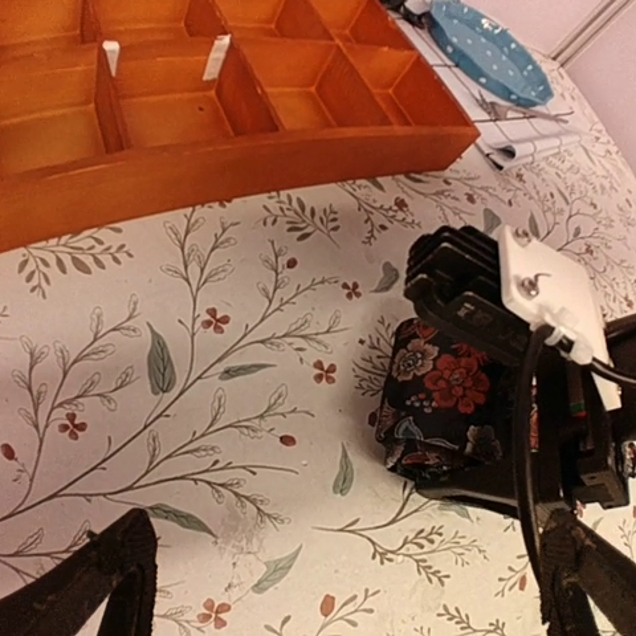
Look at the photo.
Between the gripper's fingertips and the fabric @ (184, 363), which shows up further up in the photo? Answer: the fabric @ (184, 363)
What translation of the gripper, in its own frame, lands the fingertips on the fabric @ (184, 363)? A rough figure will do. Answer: left by 8 cm, down by 2 cm and forward by 11 cm
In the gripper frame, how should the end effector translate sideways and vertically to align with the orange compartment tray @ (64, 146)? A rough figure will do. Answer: left by 16 cm and up by 8 cm
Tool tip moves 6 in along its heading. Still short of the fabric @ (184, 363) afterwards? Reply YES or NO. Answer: NO
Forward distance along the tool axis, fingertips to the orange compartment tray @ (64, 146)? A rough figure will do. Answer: 17 cm
